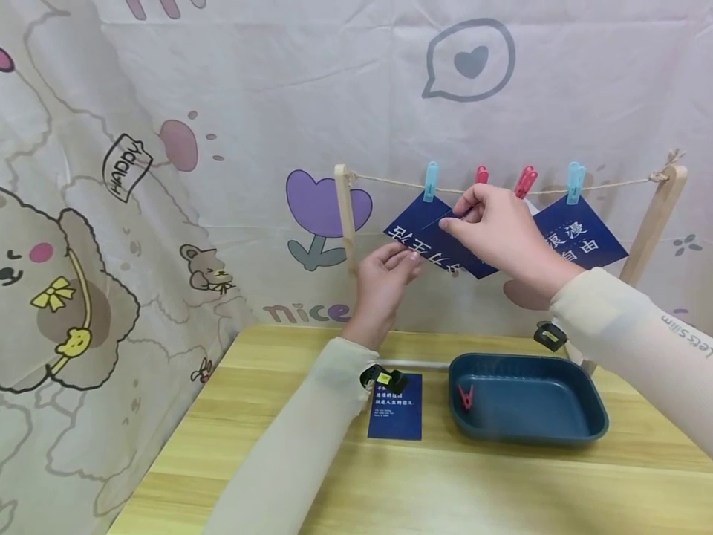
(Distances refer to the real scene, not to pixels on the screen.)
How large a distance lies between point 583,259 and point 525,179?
170 millimetres

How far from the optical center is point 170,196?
591mm

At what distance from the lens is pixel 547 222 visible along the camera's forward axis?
0.45m

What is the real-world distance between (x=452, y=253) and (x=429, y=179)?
0.14m

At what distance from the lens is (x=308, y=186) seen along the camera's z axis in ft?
1.83

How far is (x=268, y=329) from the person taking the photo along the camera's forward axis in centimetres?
82.6

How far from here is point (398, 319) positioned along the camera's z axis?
30.30 inches

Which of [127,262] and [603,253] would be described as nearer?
[603,253]

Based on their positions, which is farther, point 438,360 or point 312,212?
point 438,360

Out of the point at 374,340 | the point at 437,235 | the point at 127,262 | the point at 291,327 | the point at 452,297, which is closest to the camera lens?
the point at 374,340

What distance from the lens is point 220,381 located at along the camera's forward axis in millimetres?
718

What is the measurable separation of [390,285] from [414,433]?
1.071ft

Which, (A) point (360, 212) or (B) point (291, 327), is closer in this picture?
(A) point (360, 212)

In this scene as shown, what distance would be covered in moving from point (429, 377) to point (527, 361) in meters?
0.20

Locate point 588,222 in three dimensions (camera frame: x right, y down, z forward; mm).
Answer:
(310, -67, 434)

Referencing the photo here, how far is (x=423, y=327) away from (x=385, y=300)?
362 mm

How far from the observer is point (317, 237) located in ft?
2.06

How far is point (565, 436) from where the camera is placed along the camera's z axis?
529mm

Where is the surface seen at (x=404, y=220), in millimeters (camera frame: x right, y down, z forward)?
(68, -75, 485)

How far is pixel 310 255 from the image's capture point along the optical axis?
0.67m

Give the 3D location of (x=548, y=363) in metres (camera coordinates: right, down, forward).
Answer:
(0.383, 0.214, 0.657)

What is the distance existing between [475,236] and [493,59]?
233 millimetres

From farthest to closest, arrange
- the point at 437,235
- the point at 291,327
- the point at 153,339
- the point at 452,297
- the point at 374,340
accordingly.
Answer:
the point at 291,327 → the point at 452,297 → the point at 153,339 → the point at 437,235 → the point at 374,340
